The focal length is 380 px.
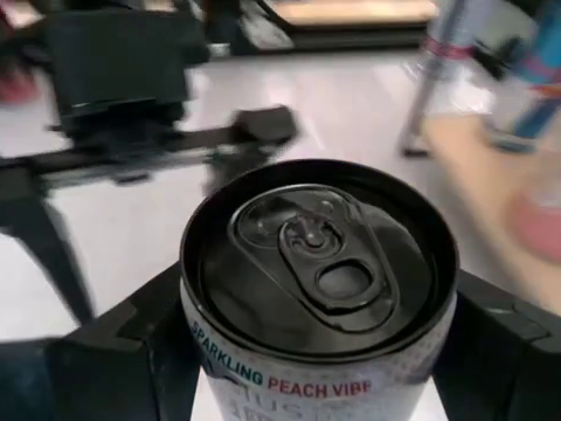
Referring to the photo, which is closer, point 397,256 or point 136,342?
point 136,342

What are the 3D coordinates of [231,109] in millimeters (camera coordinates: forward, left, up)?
(443, 57, 118)

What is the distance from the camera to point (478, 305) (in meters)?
0.07

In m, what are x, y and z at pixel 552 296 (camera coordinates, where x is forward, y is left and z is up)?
(0.254, -0.181, -0.057)

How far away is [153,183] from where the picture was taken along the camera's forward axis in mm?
360

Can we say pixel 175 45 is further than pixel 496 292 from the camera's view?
Yes

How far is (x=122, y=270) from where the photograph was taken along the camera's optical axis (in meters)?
0.30

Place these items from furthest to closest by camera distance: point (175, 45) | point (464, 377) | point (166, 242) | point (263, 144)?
point (166, 242), point (263, 144), point (175, 45), point (464, 377)

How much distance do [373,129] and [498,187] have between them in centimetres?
15.9

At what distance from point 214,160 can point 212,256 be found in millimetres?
131

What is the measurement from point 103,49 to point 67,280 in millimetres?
100

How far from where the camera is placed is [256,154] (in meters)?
0.20

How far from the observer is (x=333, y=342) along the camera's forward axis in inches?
2.74

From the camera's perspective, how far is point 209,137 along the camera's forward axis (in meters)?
0.21

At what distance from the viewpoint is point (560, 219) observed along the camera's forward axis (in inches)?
9.68

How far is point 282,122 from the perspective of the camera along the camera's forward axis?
206mm

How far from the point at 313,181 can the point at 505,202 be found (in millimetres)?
272

